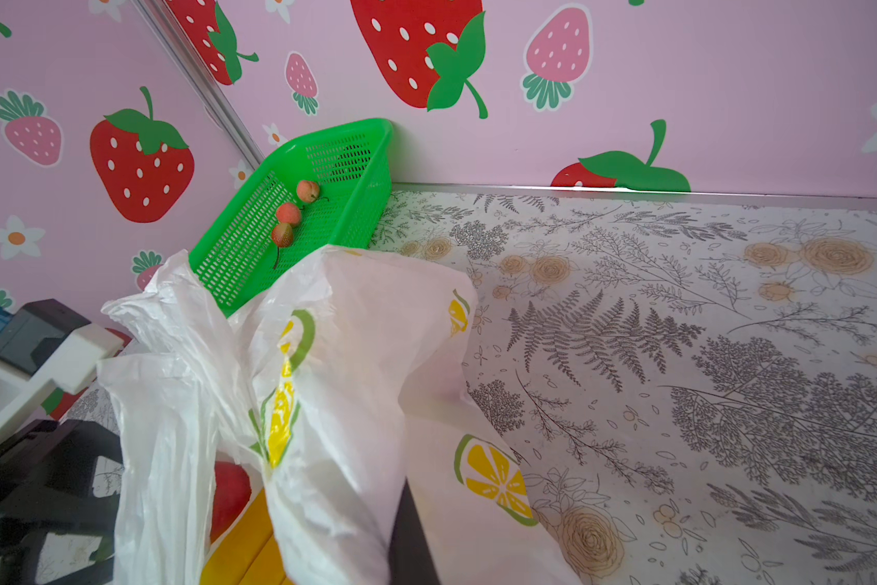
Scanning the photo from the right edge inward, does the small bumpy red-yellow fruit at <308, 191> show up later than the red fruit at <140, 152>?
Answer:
no
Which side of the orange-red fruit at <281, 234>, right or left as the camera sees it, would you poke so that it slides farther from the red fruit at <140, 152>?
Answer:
left
